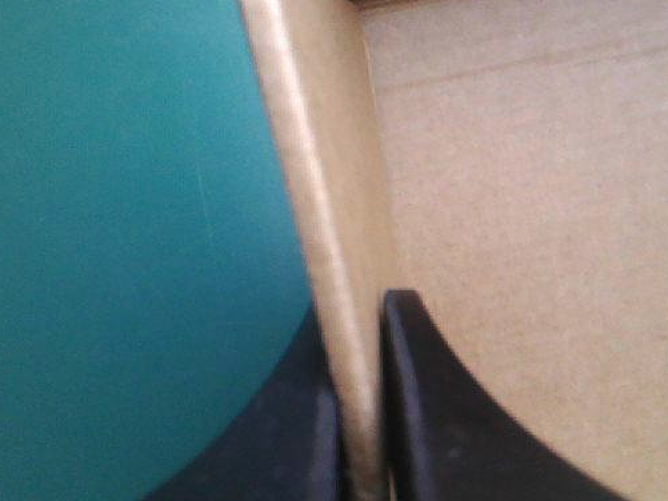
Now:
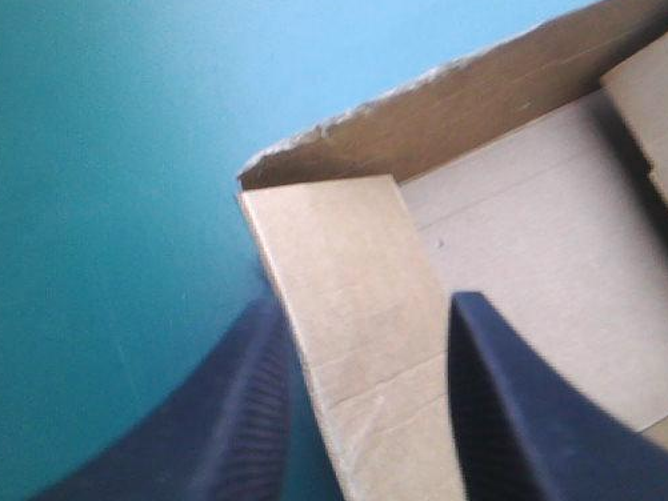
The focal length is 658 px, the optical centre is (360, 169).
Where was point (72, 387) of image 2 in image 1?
[138, 208]
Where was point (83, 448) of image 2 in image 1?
[140, 270]
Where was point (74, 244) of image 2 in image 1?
[158, 64]
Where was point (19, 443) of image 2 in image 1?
[79, 251]
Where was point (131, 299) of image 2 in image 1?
[208, 133]
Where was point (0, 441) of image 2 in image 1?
[61, 245]
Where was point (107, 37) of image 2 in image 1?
out of view
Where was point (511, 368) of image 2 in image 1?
on the gripper
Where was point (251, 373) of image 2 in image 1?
on the gripper
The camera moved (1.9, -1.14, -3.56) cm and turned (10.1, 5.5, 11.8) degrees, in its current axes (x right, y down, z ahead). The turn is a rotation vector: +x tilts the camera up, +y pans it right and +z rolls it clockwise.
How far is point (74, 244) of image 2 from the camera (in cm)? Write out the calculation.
Same point in image 1: (158, 64)
Lens distortion: small
Without the rotation = (158, 64) rotated by (-10.1, -5.5, -11.8) degrees = (83, 230)
Shift in y = 230 - 244 = -14 px
Pixels from centre = 230 - 169 = 61 px
Depth = (focal length × move down - pixels from centre × move ahead) / shift = (658 × (-1.14) - 61 × (-3.56)) / (-14) = (-750.12 - (-217.16)) / (-14) = -532.96 / (-14) = 38.1 cm
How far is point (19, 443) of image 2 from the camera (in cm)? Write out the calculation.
Same point in image 1: (79, 251)
Lens distortion: small
Without the rotation = (79, 251) rotated by (-10.1, -5.5, -11.8) degrees = (23, 448)
Shift in y = 448 - 443 = 5 px, too small to triangulate
Depth ≈ 34.2 cm
